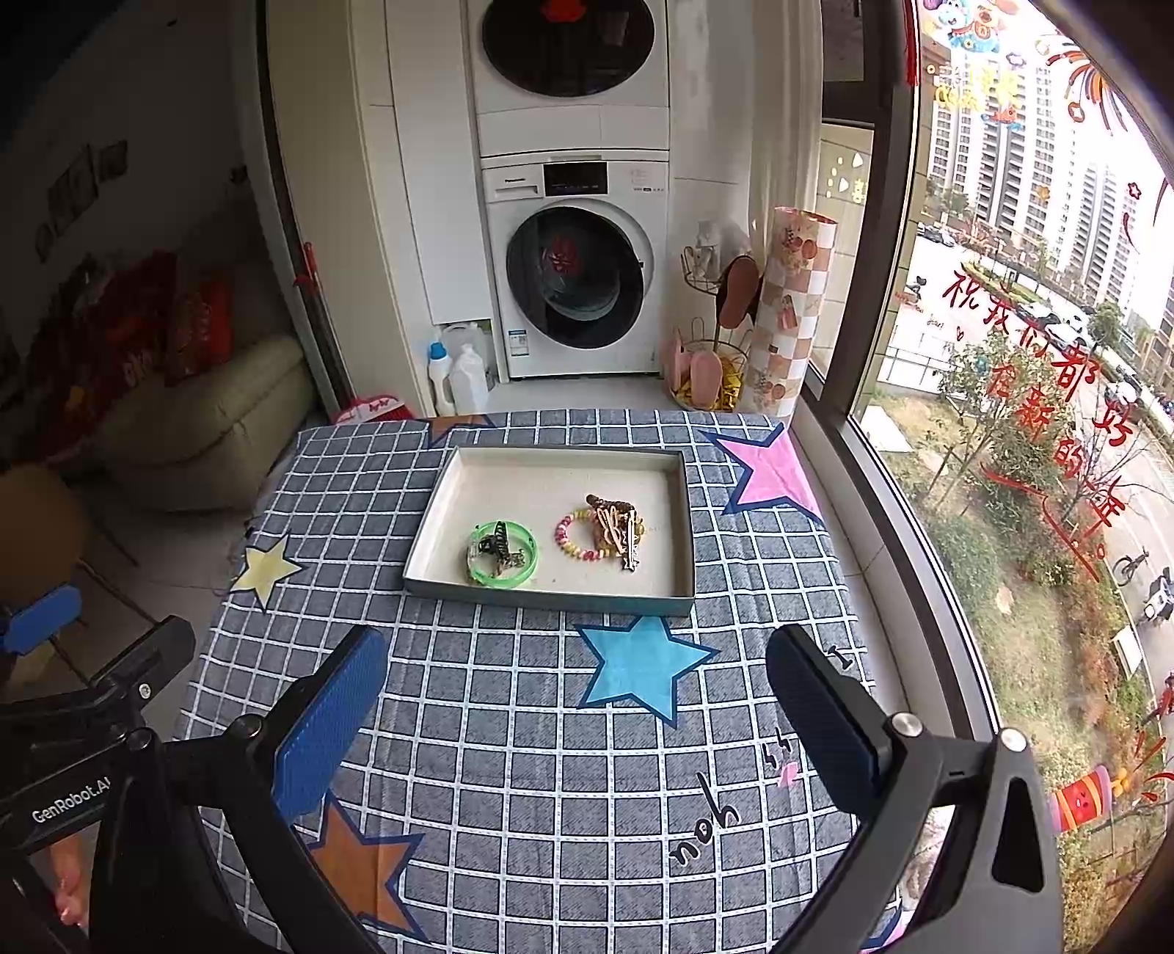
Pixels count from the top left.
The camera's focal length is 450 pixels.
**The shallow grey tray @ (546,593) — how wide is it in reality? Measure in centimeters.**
30.4 cm

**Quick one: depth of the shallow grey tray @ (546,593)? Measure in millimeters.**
411 mm

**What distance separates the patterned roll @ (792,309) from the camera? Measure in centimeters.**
97.0 cm

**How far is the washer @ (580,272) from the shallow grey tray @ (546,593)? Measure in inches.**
46.0 in

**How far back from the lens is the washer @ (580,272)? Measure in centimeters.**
127.0 cm

